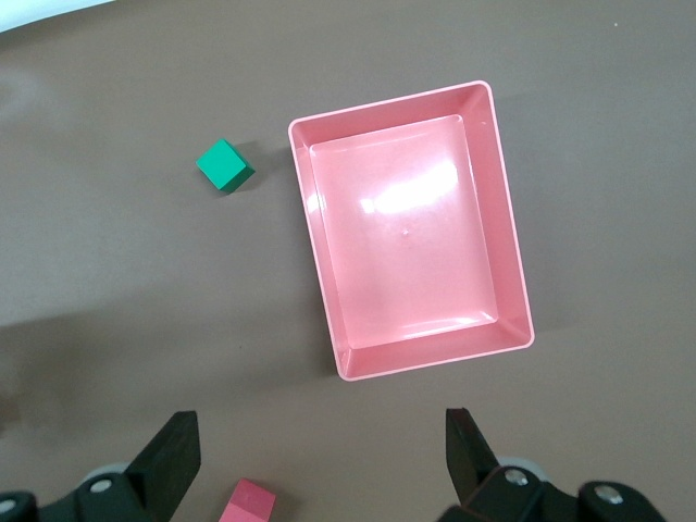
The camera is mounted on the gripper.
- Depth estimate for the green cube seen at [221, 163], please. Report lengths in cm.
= 54.7
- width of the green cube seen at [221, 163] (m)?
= 0.059
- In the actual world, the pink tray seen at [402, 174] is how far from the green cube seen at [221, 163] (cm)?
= 24.5
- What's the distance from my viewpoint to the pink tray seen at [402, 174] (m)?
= 0.587
